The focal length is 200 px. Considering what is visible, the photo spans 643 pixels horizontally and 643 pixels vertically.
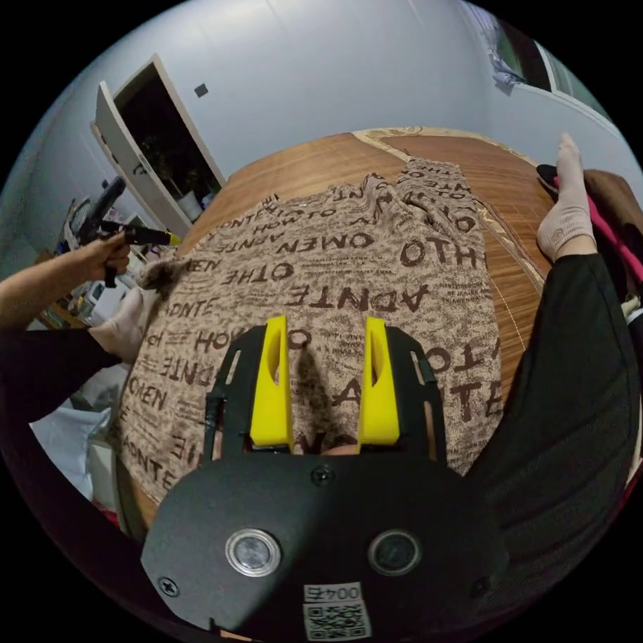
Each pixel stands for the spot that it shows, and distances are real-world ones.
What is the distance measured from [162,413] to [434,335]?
382 mm

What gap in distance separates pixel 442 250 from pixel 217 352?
0.316 m

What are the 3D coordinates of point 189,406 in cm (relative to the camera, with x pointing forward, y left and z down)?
(22.2, 18.1, 11.4)

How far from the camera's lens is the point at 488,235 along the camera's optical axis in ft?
0.747

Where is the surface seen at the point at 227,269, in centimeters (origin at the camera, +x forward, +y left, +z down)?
(35.2, 18.0, -10.1)

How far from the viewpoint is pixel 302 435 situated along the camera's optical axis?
0.167m

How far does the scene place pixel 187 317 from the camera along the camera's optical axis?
316mm

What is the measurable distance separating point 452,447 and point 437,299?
0.143 m

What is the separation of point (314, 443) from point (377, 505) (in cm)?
14.0

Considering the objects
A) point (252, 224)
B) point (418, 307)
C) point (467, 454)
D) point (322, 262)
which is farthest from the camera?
point (252, 224)

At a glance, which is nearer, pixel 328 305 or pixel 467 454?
pixel 467 454

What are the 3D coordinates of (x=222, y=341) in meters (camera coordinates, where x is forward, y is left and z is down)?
(0.258, 0.140, 0.027)

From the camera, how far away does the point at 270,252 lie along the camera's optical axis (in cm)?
33.4

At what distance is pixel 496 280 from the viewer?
18.8 centimetres

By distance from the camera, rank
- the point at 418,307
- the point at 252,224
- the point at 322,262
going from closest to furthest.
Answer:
the point at 418,307, the point at 322,262, the point at 252,224

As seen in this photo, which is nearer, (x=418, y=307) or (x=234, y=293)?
(x=418, y=307)

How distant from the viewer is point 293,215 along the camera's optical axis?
0.388 metres

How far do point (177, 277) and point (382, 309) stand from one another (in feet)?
1.525

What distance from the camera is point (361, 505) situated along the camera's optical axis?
1.46 inches

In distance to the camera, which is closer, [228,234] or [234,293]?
[234,293]

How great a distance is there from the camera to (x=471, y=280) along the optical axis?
0.182m

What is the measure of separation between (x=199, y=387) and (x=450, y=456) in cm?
29.3

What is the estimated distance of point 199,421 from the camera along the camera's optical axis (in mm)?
206
